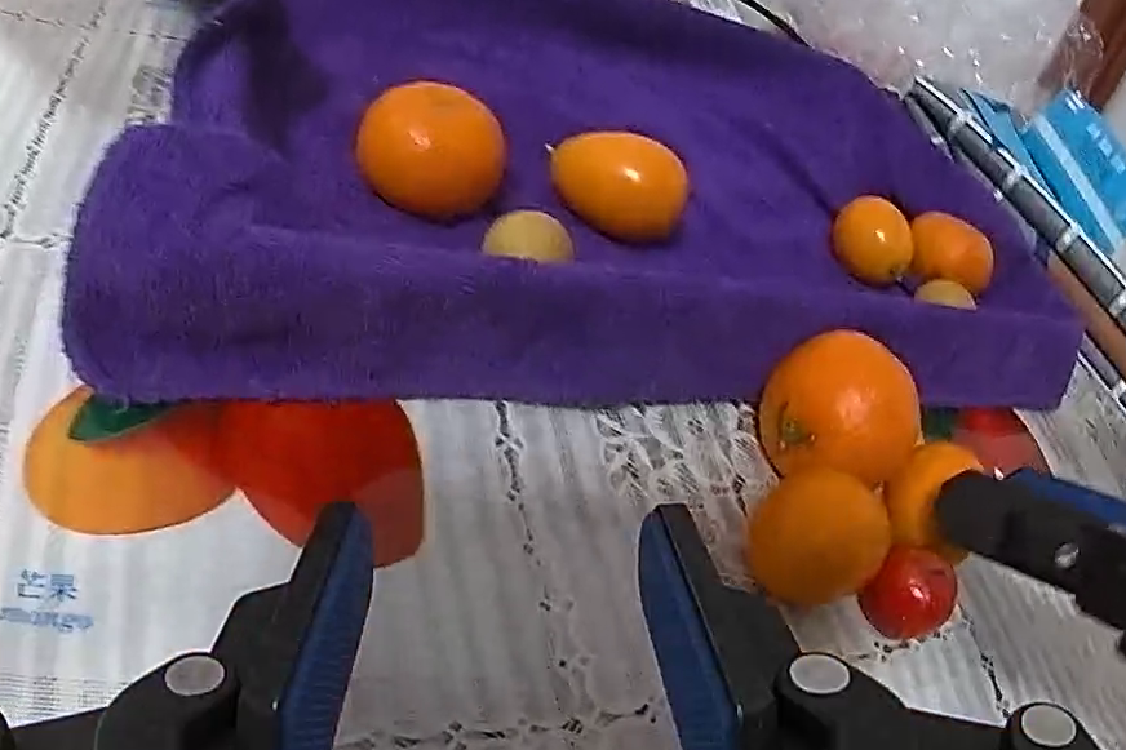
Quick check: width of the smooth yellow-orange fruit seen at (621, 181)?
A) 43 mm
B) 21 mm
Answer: A
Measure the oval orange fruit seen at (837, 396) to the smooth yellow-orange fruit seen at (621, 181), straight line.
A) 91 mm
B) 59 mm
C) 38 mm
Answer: A
